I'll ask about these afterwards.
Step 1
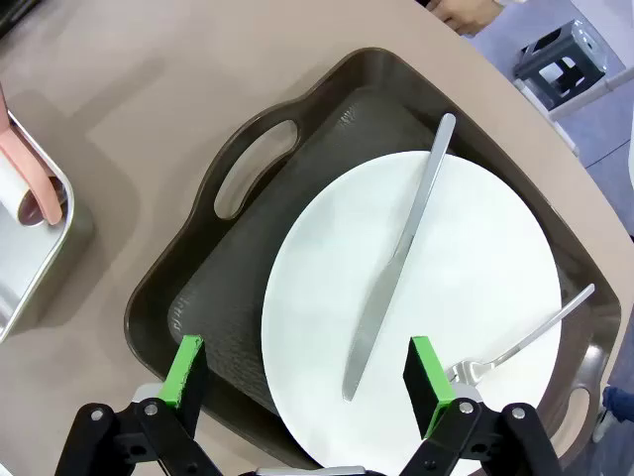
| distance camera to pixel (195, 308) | 22.8 centimeters |
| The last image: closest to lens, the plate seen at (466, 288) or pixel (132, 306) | pixel (132, 306) |
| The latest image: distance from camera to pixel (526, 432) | 8.2 centimeters |
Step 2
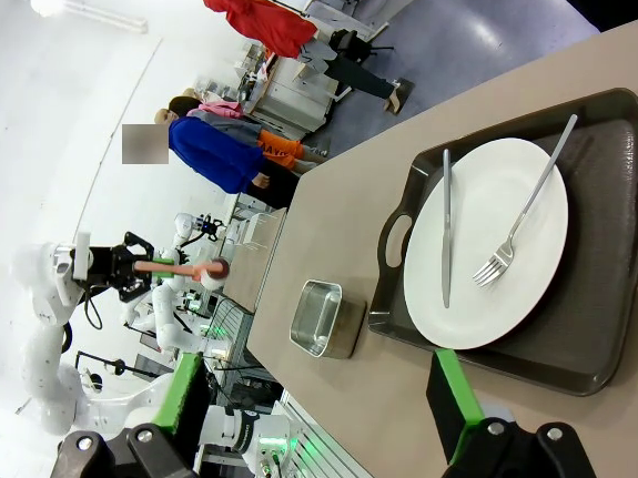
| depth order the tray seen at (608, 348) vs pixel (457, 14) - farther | pixel (457, 14) |
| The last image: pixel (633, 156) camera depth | 29.4 centimeters |
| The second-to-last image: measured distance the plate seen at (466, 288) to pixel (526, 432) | 18.6 centimeters |
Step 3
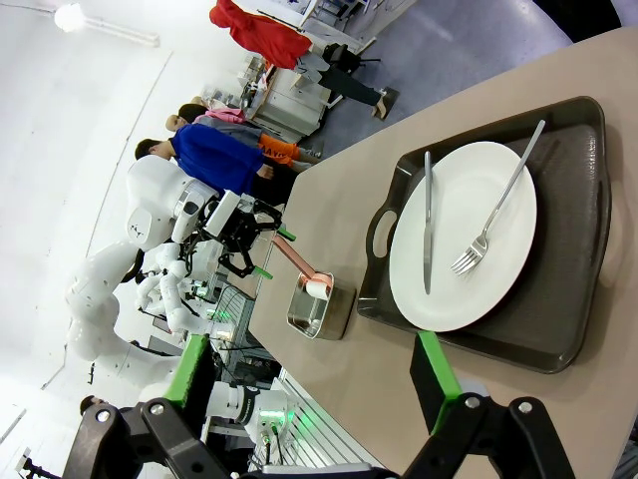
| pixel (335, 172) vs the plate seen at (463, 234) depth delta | 52.8 centimeters |
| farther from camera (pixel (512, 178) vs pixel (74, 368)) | pixel (74, 368) |
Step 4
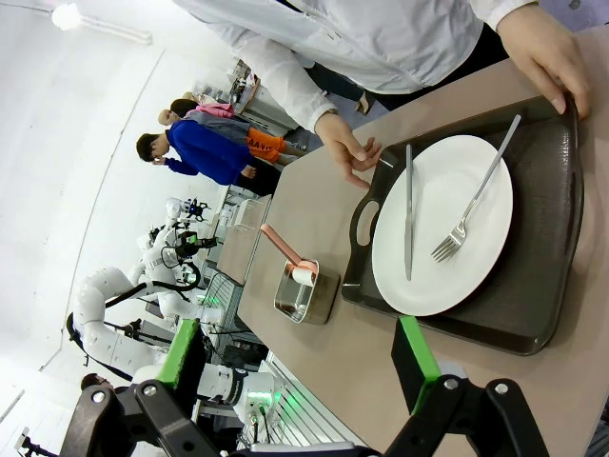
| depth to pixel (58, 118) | 372.4 centimeters |
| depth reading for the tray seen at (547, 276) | 29.0 centimeters |
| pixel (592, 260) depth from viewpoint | 24.8 centimeters |
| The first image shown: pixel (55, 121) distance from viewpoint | 22.4 centimeters |
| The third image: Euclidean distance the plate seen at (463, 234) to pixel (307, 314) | 44.4 centimeters |
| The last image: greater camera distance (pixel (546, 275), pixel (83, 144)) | pixel (83, 144) |
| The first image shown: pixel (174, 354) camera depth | 21.5 centimeters |
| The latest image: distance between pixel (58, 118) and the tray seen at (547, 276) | 528.0 centimeters |
